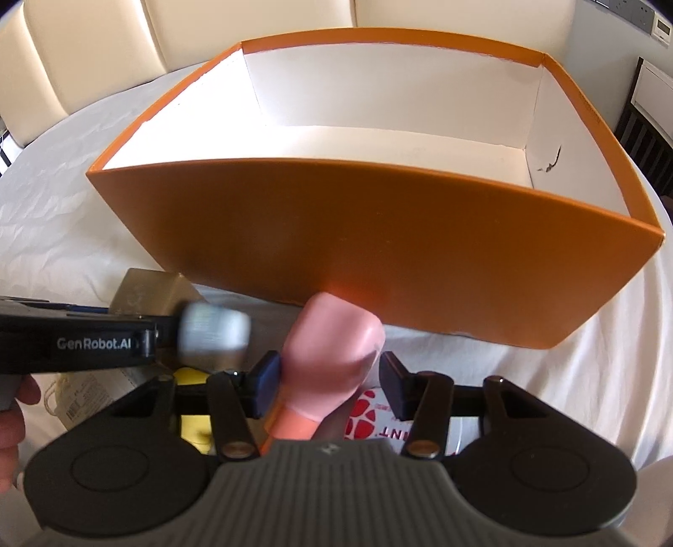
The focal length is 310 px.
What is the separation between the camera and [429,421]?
67 millimetres

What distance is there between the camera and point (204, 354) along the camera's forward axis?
0.556 ft

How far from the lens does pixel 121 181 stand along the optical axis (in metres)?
0.143

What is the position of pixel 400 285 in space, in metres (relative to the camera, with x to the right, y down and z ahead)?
(0.033, 0.002, 0.154)

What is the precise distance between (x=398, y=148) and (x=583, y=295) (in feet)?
0.743

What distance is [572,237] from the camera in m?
0.093

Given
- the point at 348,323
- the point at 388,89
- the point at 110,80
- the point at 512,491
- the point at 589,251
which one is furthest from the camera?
the point at 110,80

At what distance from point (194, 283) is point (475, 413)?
219 mm

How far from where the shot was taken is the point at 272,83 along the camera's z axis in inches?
10.96

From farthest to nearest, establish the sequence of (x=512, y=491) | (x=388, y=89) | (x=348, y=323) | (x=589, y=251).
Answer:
1. (x=388, y=89)
2. (x=348, y=323)
3. (x=589, y=251)
4. (x=512, y=491)

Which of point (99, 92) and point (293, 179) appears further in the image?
point (99, 92)

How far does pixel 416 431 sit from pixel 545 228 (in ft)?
0.280

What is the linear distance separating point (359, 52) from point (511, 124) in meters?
0.161

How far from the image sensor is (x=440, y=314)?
0.553 feet

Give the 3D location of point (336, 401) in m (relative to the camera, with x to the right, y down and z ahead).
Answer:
(0.001, 0.054, 0.135)

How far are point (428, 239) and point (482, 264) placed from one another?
0.027 meters

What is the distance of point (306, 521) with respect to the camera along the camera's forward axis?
38 millimetres

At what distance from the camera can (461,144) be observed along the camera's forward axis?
28.3 cm

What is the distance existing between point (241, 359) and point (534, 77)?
328mm

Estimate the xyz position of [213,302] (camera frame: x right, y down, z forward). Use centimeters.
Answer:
(-9.1, 1.6, 22.3)

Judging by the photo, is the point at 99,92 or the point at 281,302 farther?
the point at 99,92

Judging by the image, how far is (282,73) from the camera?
26.7 centimetres

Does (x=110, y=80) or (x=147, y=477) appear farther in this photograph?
(x=110, y=80)
